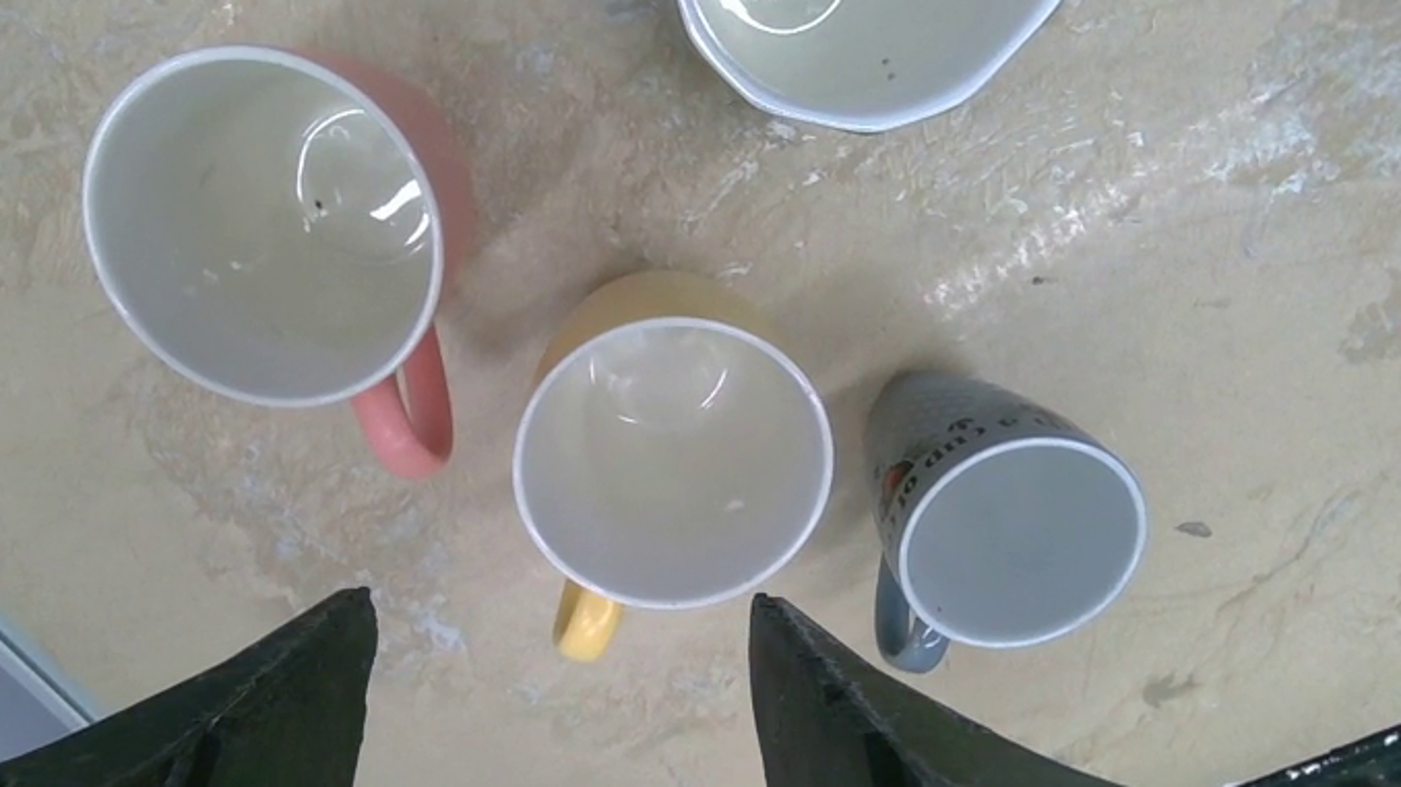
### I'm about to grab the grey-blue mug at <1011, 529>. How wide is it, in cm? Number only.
7.2

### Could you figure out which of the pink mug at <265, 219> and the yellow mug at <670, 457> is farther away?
yellow mug

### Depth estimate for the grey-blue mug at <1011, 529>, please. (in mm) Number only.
279

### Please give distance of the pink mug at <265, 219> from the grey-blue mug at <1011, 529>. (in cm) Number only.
24.7

